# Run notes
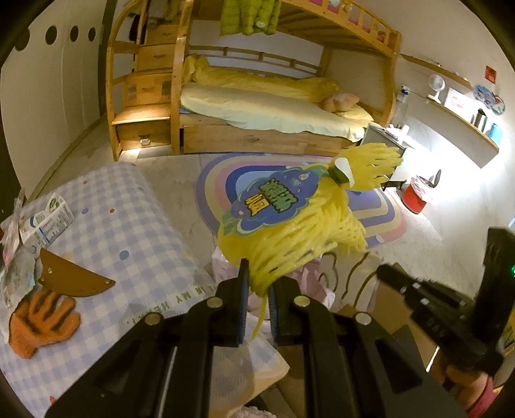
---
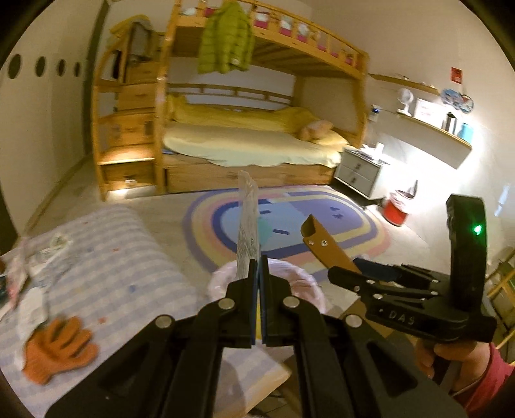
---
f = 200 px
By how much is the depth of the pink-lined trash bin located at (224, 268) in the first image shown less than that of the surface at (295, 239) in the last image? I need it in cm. 69 centimeters
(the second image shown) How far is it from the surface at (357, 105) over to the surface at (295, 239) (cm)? approx. 174 centimeters
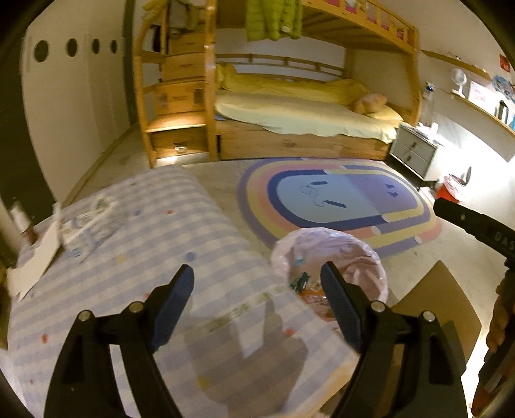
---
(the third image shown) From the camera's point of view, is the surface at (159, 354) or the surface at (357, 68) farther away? the surface at (357, 68)
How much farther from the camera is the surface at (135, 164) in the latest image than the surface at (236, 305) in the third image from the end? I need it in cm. 120 centimeters
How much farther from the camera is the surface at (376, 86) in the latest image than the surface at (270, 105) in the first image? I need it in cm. 41 centimeters
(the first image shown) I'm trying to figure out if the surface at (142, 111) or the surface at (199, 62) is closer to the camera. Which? the surface at (142, 111)
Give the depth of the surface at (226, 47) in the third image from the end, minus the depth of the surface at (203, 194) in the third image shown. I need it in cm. 138 centimeters
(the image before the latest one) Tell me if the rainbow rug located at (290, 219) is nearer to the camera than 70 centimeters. no
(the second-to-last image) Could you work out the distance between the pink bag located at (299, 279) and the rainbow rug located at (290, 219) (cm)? approx. 76 centimeters
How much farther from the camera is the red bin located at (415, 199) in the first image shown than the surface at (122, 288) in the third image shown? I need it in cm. 106 centimeters
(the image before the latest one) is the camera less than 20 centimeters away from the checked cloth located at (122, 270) no
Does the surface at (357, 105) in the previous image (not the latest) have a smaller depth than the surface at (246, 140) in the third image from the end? no
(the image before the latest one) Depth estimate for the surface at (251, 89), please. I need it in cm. approx. 233 centimeters
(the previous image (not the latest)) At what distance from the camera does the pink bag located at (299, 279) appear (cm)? approx. 51 centimeters
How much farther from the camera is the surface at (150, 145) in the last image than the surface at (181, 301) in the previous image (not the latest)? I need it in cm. 92 centimeters
